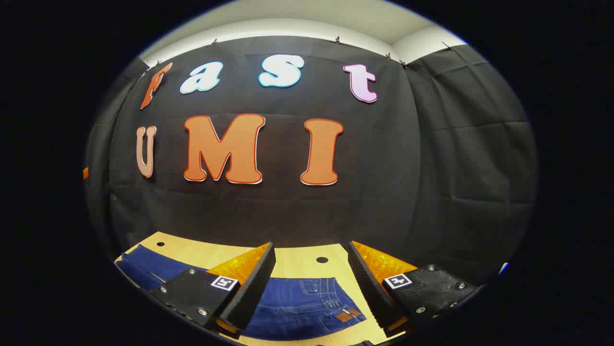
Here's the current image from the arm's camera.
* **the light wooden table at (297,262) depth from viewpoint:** 546 mm
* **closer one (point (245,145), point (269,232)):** point (245,145)
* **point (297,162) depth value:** 593 mm
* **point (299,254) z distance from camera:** 608 mm
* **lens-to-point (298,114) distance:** 587 mm
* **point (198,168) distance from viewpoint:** 508 mm
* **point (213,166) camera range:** 519 mm
